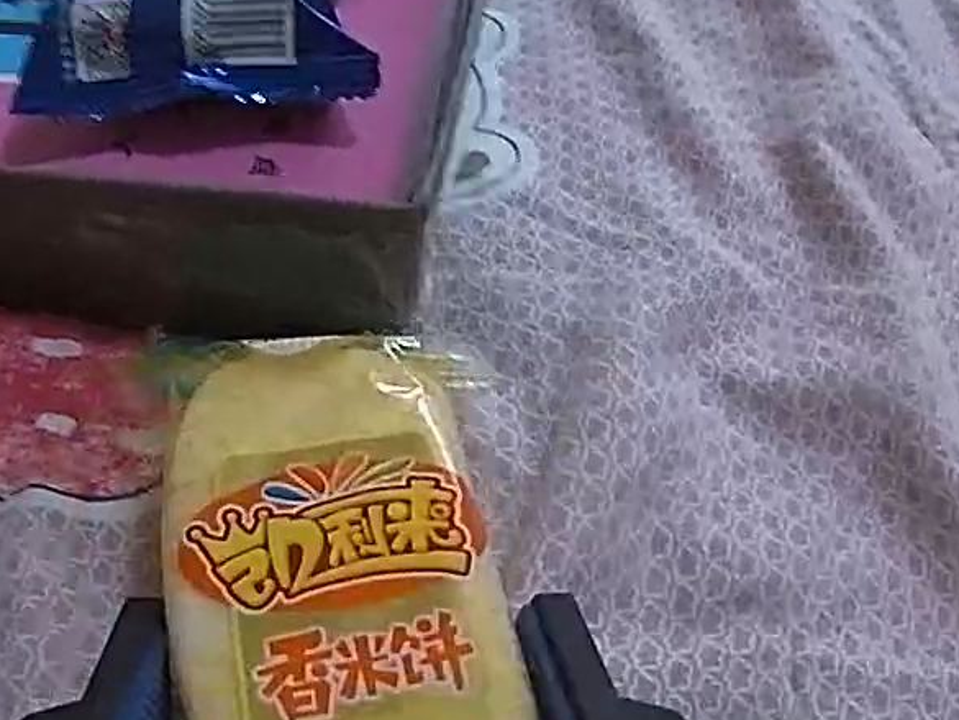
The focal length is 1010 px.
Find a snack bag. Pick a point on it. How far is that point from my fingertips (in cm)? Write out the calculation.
Where the fingertips would meet: at (363, 642), depth ~ 12.9 cm
Snack bag: at (359, 717), depth ~ 10.2 cm
Ahead = object depth - fingertip depth = 10.2 - 12.9 = -2.7 cm
Right of the fingertips ~ -0.1 cm
Down from the fingertips ~ 0.1 cm
Straight-line distance = sqrt(ahead**2 + right**2 + down**2) = sqrt((-2.7)**2 + (-0.1)**2 + 0.1**2) = 2.7 cm
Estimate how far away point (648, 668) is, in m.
0.129
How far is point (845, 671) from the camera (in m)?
0.127
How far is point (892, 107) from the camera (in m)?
0.206
